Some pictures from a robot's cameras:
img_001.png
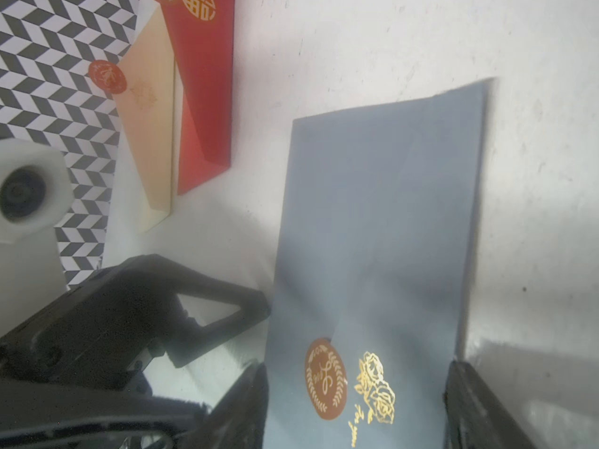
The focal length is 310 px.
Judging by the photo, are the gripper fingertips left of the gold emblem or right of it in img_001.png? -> right
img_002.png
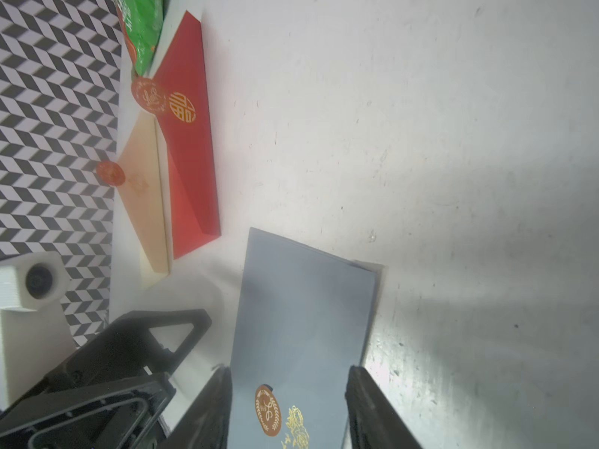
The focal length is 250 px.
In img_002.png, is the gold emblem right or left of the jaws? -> left
